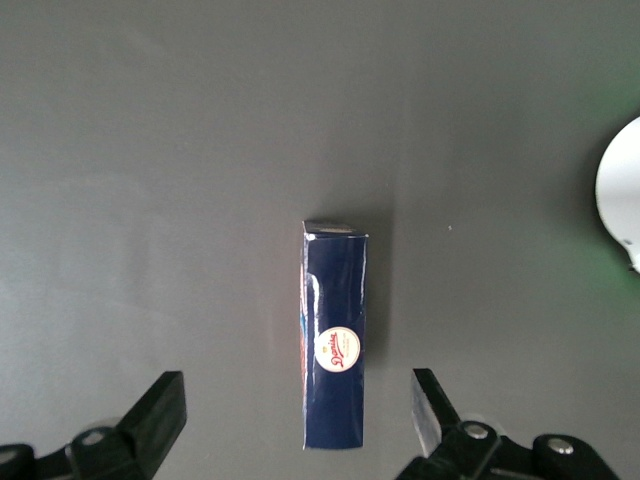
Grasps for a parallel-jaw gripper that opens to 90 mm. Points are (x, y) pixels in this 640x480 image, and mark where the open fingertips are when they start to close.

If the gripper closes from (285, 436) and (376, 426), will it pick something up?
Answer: No

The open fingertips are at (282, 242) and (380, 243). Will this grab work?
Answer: No

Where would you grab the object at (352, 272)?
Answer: [[289, 330], [371, 329]]

